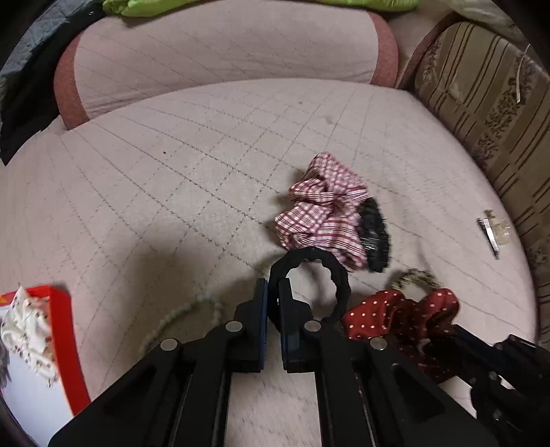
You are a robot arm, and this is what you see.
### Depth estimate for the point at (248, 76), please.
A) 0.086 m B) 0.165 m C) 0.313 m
C)

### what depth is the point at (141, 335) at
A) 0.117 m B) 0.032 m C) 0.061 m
A)

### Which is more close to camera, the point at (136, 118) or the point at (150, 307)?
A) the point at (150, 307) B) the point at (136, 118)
A)

